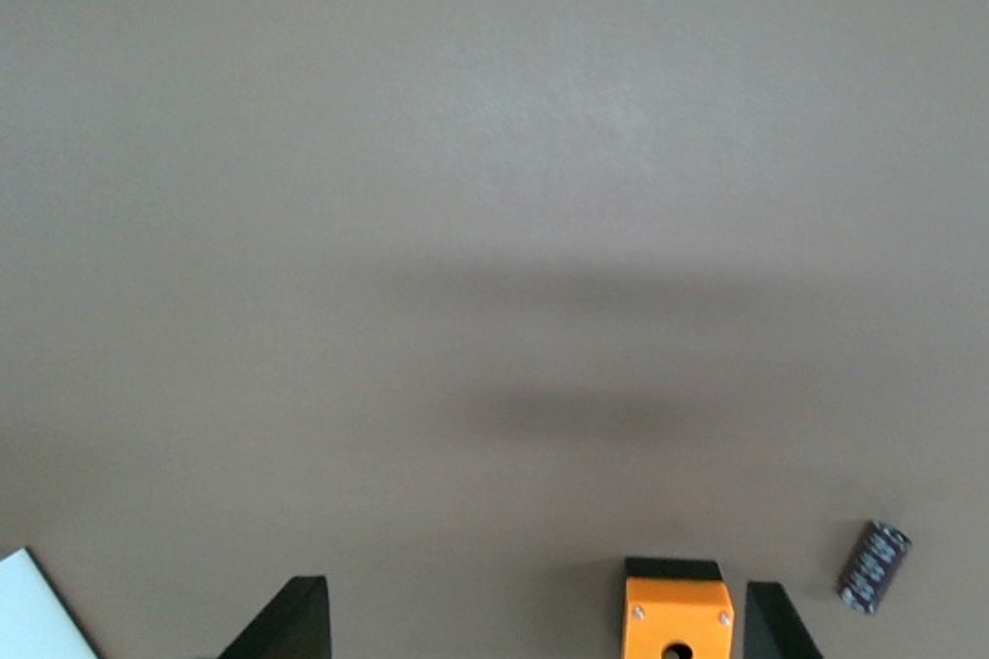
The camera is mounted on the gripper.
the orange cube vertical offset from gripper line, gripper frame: 18.2 cm down.
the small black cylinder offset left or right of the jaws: 22.2 cm to the right.
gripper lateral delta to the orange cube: 7.3 cm to the right.
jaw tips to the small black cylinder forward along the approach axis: 33.1 cm.
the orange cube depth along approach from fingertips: 30.0 cm.
